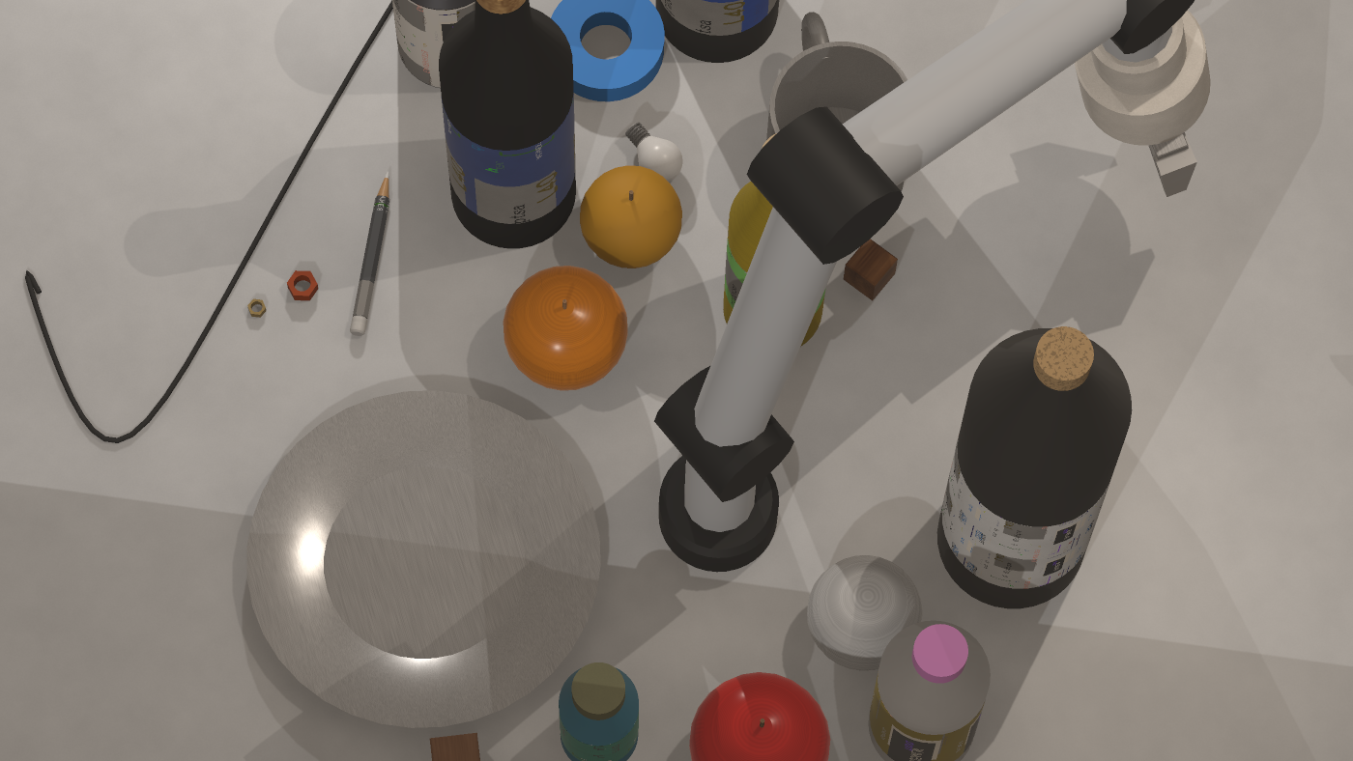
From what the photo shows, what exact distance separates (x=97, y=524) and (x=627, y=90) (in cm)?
41.7

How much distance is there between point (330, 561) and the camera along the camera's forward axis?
2428mm

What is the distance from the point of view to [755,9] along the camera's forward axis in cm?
248.8

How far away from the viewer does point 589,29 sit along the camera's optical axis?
8.367 ft

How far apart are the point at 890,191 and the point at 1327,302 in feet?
1.78

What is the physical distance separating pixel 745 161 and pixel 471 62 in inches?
10.78

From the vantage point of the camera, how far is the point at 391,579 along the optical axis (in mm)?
2424

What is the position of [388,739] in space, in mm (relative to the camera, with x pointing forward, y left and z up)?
(2395, 167, -208)

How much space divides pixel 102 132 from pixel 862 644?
1.872 feet

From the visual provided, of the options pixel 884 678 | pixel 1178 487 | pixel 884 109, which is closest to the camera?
pixel 884 109

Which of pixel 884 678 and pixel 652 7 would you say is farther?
pixel 652 7

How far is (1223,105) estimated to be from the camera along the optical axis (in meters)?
2.54

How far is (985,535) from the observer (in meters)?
2.32

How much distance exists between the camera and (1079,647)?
2420 mm

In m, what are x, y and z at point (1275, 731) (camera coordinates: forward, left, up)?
(2.404, -0.348, -0.204)

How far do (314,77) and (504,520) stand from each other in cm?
31.1

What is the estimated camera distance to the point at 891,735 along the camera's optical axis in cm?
234.1

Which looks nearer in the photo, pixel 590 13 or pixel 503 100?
pixel 503 100

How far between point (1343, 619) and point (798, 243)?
52.7cm

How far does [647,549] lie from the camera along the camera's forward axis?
243.7 centimetres

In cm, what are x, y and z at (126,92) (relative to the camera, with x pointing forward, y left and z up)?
(253.4, 33.7, 17.7)

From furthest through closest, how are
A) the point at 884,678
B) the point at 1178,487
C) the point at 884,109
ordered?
the point at 1178,487 → the point at 884,678 → the point at 884,109
